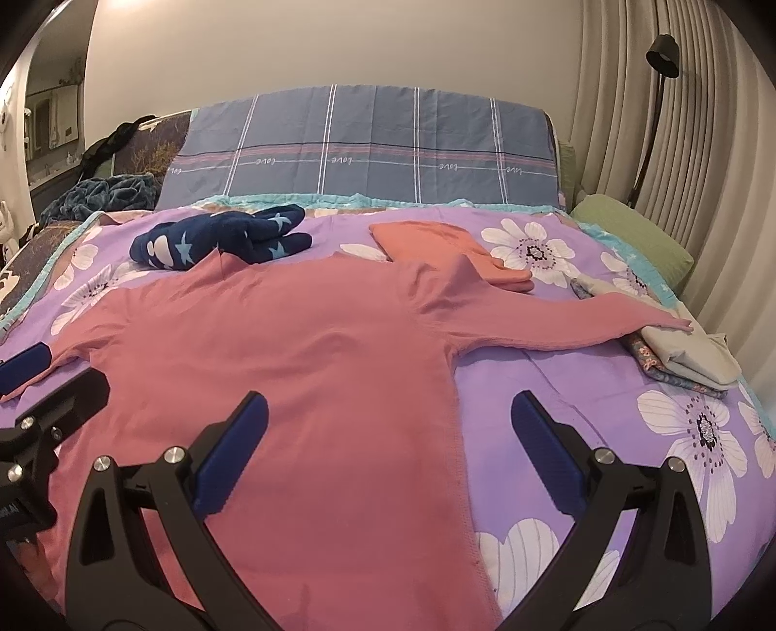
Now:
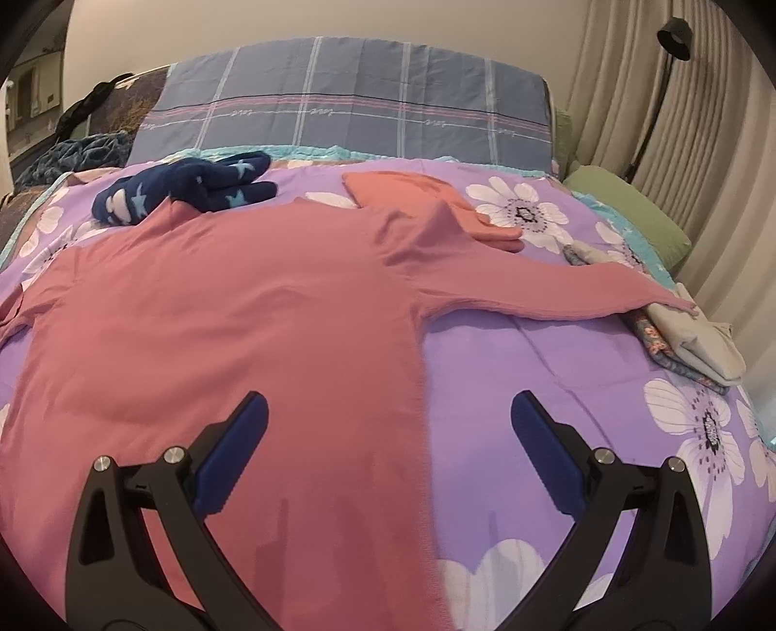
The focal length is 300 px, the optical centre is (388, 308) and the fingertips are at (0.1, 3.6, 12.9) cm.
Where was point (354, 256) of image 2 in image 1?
[393, 307]
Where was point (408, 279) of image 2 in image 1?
[439, 324]
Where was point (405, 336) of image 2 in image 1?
[440, 370]
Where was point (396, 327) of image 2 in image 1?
[433, 364]
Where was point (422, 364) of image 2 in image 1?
[455, 390]
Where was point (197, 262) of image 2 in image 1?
[255, 312]
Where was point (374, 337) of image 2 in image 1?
[417, 371]
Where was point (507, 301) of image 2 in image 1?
[519, 337]
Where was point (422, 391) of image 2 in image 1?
[456, 411]
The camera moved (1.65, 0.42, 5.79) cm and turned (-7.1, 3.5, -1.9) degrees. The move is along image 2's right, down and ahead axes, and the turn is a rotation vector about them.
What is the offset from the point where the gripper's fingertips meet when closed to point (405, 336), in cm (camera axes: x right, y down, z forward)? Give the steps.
In image 1: (440, 370)
Lens distortion: too large to triangulate
Estimated depth ≈ 19.5 cm
Right of the camera = (x - centre x) × depth / focal length = (405 - 388) × 19.5 / 300 = 1.1 cm
Down from the camera = (y - centre y) × depth / focal length = (336 - 308) × 19.5 / 300 = 1.8 cm
Offset = (right, down, depth) - fingertips = (1.1, 1.8, 19.5) - (0.1, 3.6, 12.9) = (1.0, -1.8, 6.6) cm
Would the fingertips close on that exact spot? no
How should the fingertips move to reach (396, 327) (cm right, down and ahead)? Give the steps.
In image 1: (433, 364)
Lens distortion: small
Without the rotation = (433, 364) rotated by (7.1, -3.5, 1.9) degrees = (413, 327)
Shift in x = 413 - 396 = 17 px
Pixels from centre = 413 - 388 = 25 px
Depth = (focal length × move right - pixels from centre × move ahead) / shift = (300 × 1.65 - 25 × 5.79) / 17 = (495 - 144.75) / 17 = 350.25 / 17 = 20.6 cm
Right of the camera = (x - centre x) × depth / focal length = (396 - 388) × 20.6 / 300 = 0.5 cm
Down from the camera = (y - centre y) × depth / focal length = (327 - 308) × 20.6 / 300 = 1.3 cm
Offset = (right, down, depth) - fingertips = (0.5, 1.3, 20.6) - (0.1, 3.6, 12.9) = (0.4, -2.3, 7.7) cm
Would the fingertips close on that exact spot? no
